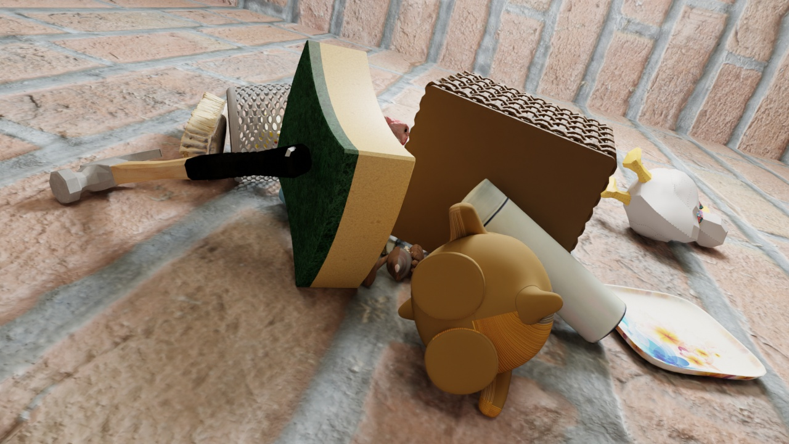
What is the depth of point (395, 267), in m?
0.688
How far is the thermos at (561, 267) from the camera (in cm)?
68.6
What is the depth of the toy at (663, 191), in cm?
110.5
